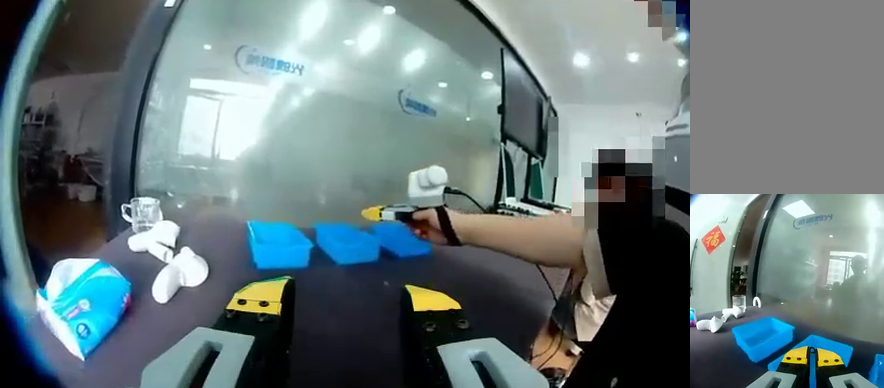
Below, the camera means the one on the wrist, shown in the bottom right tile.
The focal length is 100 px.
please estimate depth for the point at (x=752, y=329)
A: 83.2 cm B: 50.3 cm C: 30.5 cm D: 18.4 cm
C: 30.5 cm
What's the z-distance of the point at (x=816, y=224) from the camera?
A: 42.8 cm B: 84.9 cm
A: 42.8 cm
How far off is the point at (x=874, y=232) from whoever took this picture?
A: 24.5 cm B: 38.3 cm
A: 24.5 cm
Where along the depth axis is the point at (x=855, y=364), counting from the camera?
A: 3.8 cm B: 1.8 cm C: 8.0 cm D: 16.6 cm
D: 16.6 cm
